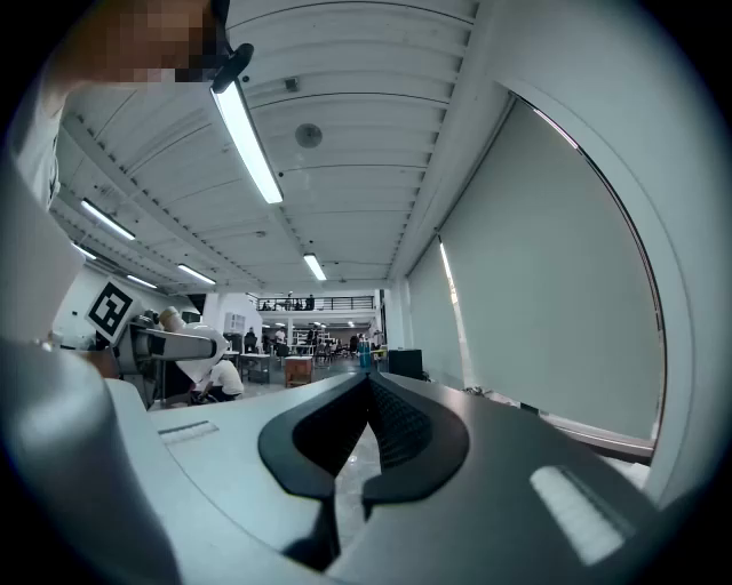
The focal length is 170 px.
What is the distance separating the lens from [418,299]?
309.0cm

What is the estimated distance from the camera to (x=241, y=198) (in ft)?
5.761

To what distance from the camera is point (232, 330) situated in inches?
177.05

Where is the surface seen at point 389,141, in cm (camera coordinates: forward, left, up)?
(131.2, -20.7, 136.9)

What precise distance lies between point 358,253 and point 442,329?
208.3cm

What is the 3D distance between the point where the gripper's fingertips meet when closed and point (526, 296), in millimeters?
1313

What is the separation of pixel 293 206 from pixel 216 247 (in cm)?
205.0

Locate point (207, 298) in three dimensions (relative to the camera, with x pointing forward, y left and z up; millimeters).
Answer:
(4162, 4885, -334)

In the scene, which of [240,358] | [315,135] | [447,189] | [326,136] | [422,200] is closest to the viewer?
[315,135]

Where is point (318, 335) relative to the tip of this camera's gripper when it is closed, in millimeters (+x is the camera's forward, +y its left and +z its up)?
(5118, 1527, -1448)

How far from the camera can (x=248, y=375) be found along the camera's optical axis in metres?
3.980

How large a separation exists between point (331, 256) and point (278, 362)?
418.1cm

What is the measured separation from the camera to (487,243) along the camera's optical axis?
4.120ft

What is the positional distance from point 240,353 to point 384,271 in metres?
4.913

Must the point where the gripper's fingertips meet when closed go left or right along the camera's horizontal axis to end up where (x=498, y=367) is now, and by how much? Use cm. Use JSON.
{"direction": "right", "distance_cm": 108.3}

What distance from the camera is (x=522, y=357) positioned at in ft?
2.962

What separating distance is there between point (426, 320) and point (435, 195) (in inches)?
74.68

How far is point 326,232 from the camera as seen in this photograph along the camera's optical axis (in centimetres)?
266.5

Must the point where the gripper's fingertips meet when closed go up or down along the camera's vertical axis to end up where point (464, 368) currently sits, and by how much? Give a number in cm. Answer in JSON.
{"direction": "down", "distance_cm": 82.6}

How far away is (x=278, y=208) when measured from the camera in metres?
2.001

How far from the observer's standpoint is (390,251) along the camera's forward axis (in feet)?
11.066

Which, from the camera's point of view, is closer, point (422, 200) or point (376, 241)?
point (422, 200)

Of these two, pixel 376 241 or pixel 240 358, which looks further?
pixel 240 358

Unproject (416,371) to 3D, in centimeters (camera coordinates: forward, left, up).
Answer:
(185.5, -58.0, -98.3)

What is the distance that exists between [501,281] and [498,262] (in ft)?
0.510

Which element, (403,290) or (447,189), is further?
(403,290)

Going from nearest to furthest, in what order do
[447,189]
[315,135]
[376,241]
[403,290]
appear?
[315,135], [447,189], [376,241], [403,290]
